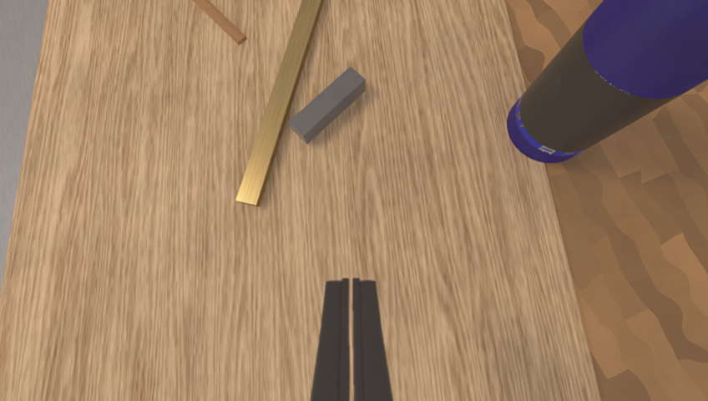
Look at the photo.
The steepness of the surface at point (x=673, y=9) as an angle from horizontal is 62°.
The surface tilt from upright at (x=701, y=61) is 28°.
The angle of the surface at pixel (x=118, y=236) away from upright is 90°.
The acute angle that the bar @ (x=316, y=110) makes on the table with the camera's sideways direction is 45°.
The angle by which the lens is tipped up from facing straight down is 13°.
